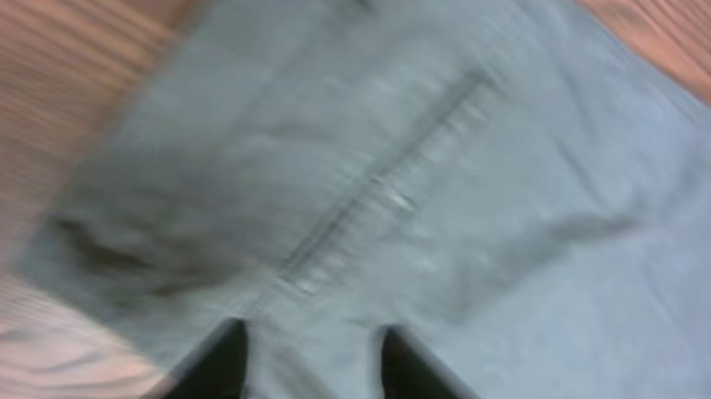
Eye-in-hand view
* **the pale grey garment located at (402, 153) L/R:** right
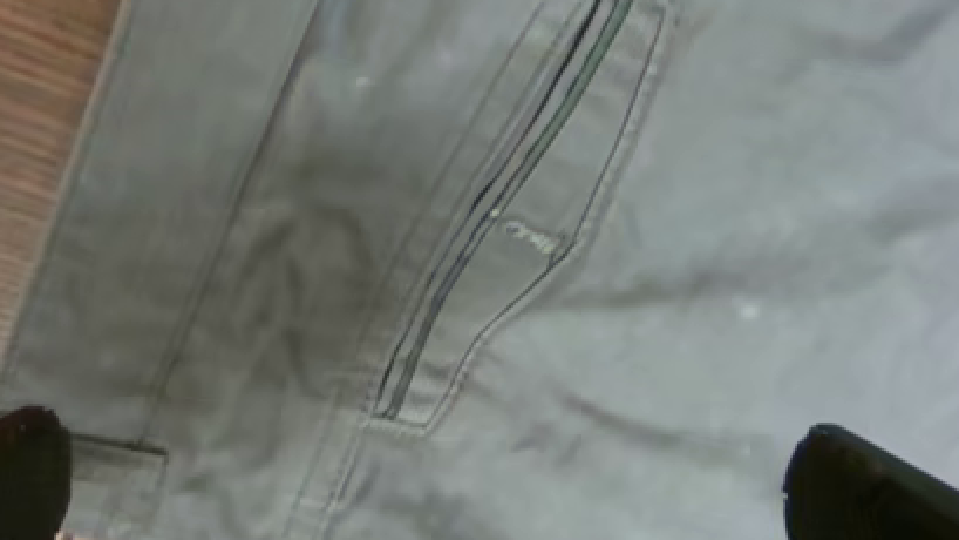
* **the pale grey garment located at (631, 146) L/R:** right
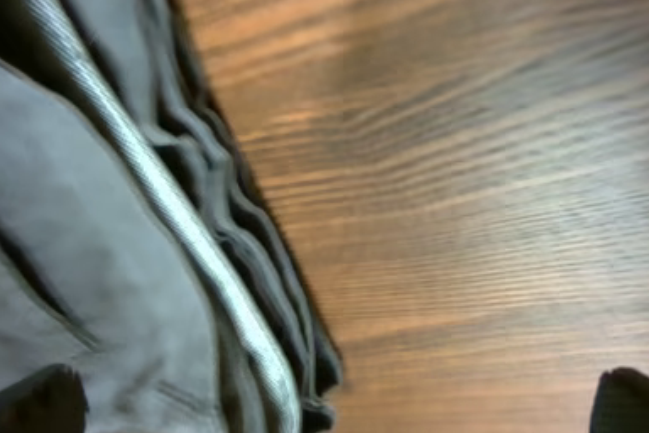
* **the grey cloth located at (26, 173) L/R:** left
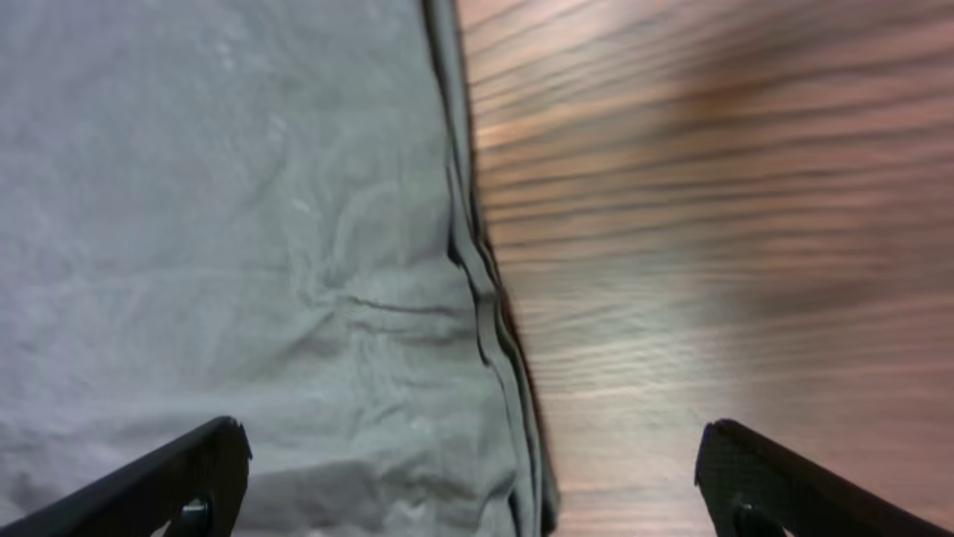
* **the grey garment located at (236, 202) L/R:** left
